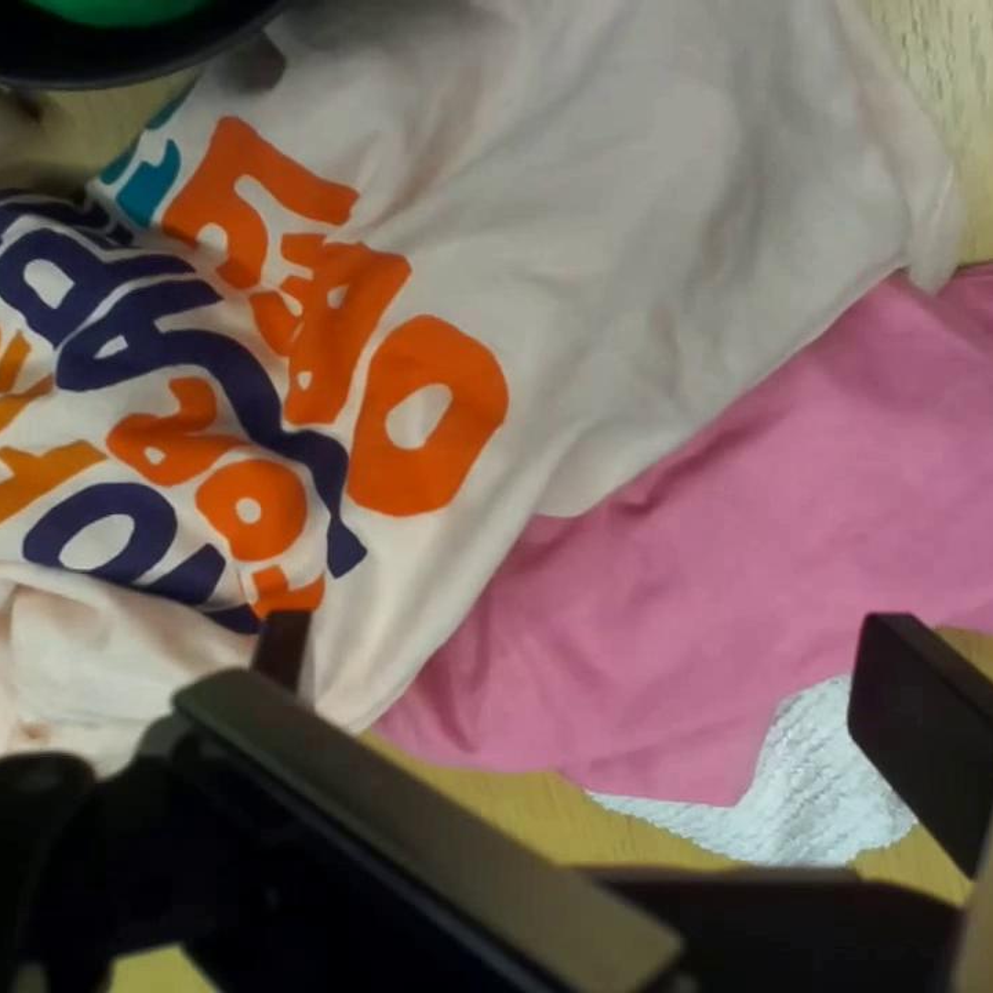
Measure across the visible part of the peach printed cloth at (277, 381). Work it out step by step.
Actual size ~ 15.4 cm
Endpoints: (111, 167), (461, 619)
Apparent size = sqrt((461 - 111)**2 + (619 - 167)**2) = 572 px
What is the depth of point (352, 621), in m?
0.25
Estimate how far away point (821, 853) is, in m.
0.30
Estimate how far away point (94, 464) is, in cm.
25.6
